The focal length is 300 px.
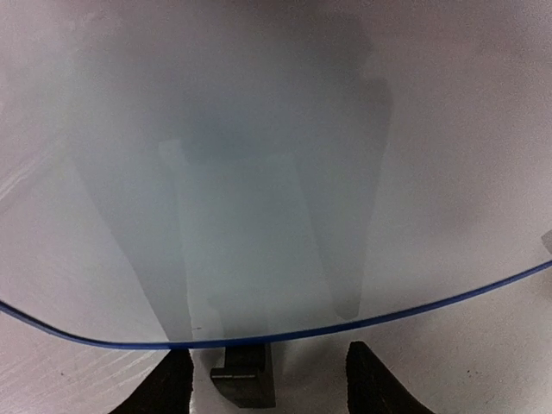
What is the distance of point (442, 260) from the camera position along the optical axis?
10.0 cm

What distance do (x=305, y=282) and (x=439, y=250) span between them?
0.175 feet

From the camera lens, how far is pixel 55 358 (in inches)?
4.03

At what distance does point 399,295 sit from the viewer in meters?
0.10

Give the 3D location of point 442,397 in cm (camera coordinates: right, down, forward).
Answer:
(6.6, 7.3, 8.5)

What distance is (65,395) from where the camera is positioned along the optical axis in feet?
0.31

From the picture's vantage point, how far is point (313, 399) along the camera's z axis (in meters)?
0.09

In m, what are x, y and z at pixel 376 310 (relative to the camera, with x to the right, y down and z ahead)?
(0.038, 0.037, 0.098)

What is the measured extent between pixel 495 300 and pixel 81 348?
7.11 inches

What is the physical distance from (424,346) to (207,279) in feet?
0.28

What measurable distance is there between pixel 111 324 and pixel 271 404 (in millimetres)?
70

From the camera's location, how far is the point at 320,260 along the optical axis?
0.10 m

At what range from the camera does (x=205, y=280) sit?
10.2 cm

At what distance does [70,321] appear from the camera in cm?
10.5
